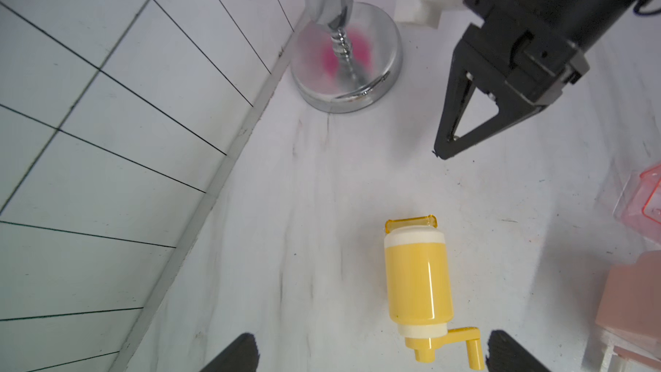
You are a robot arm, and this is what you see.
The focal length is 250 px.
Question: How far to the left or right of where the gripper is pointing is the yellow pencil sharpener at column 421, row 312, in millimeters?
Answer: 43 millimeters to the right

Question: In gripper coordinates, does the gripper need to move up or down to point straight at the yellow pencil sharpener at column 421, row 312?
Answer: down

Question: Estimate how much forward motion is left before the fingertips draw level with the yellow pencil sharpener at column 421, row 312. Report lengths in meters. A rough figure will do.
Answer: 0.05 meters

